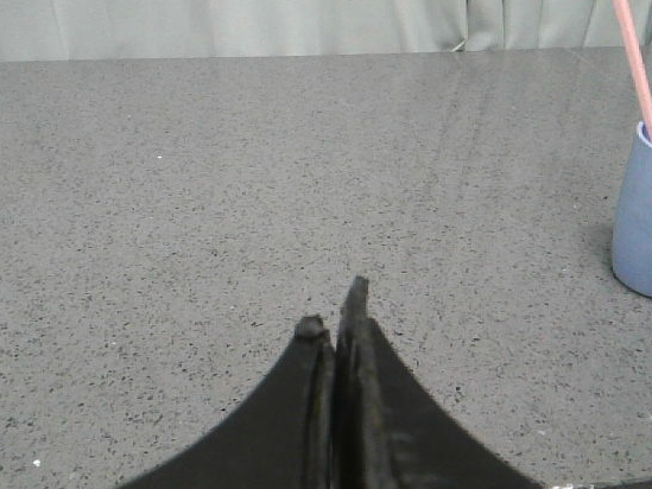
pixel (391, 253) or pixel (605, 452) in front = pixel (605, 452)
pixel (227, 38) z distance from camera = 0.764 meters
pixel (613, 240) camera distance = 0.395 meters
